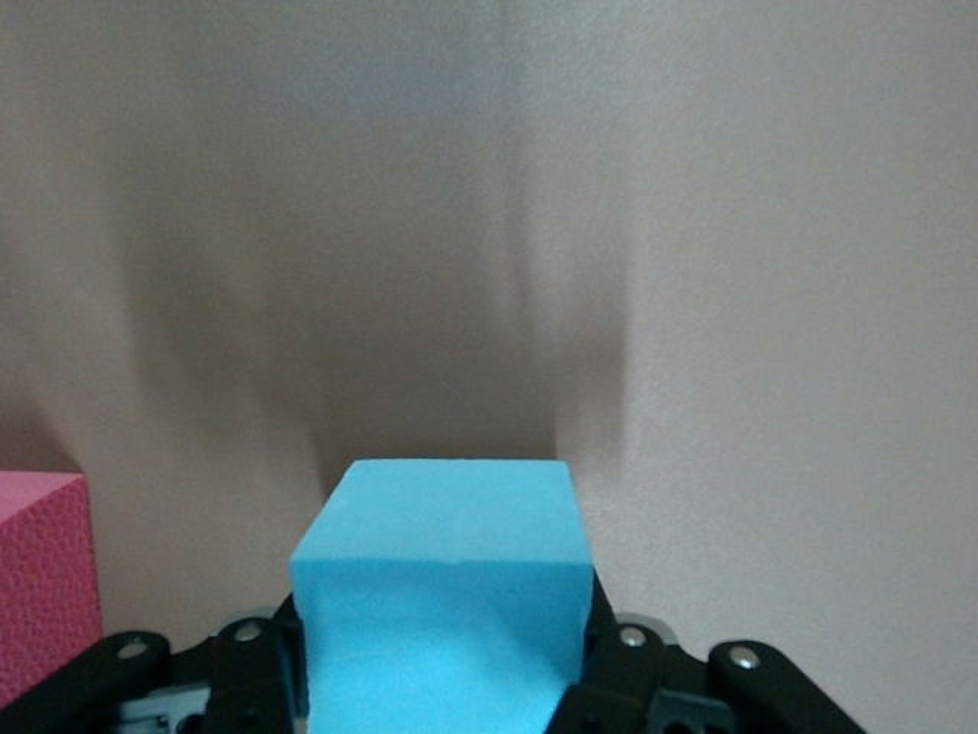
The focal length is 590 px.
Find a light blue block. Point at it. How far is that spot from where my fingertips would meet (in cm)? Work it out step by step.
Where the fingertips would meet: pixel (456, 597), depth ≈ 16.4 cm
Light blue block: pixel (443, 574), depth ≈ 11.8 cm
Ahead = object depth − fingertip depth = 11.8 − 16.4 = -4.6 cm
Right of the fingertips ≈ 0.0 cm
Down from the fingertips ≈ -2.2 cm
Straight-line distance = √(ahead² + right² + down²) = √((-4.6)² + 0.0² + (-2.2)²) = 5.1 cm
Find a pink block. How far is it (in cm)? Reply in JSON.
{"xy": [49, 589], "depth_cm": 17.1}
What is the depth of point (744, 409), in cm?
17.7
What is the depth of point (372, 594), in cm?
11.9
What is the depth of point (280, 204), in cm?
16.6
